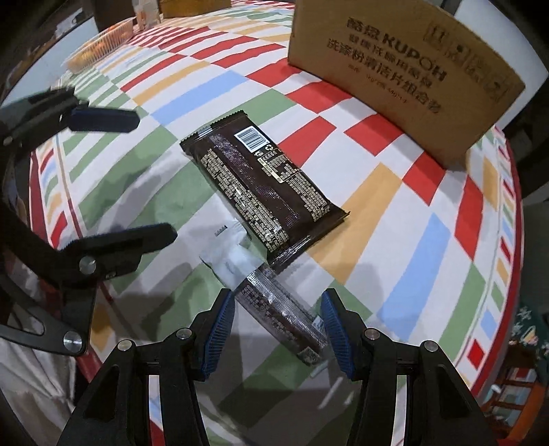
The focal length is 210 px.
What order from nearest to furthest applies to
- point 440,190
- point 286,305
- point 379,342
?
point 379,342 → point 286,305 → point 440,190

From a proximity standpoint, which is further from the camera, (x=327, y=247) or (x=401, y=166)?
(x=401, y=166)

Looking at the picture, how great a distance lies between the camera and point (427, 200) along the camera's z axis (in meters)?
0.159

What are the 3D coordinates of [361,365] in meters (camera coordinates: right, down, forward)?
(0.031, 0.047, 0.062)

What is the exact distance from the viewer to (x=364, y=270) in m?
0.136

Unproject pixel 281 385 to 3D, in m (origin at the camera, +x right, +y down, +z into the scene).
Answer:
(0.002, 0.092, 0.108)

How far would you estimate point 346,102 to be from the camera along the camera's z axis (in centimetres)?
18.9

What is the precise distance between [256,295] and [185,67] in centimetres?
30.3

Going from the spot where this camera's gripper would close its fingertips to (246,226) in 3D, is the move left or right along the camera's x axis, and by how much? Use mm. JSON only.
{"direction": "left", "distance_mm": 21}

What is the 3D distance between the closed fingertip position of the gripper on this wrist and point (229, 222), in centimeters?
5.8

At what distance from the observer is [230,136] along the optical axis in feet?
0.465

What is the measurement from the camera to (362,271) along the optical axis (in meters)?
0.136

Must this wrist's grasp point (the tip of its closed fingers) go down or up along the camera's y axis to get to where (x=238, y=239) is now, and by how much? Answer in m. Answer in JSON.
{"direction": "up", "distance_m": 0.034}

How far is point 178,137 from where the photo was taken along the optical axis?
0.160 meters

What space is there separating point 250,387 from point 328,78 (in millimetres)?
300

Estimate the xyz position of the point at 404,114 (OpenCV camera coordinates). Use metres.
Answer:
(0.132, -0.126, 0.164)

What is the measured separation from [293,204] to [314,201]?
0.043 feet

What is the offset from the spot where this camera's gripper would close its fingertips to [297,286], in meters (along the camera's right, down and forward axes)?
(0.011, -0.005, 0.001)

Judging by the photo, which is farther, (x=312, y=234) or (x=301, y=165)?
(x=301, y=165)

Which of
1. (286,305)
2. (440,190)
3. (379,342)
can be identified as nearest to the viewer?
(379,342)

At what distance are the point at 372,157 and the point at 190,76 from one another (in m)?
0.236

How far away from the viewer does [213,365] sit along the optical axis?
7.4 centimetres

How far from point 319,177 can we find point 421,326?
0.465 ft

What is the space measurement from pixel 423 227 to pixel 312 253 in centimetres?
10.5

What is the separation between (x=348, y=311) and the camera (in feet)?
0.313

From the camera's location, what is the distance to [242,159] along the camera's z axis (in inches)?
5.37
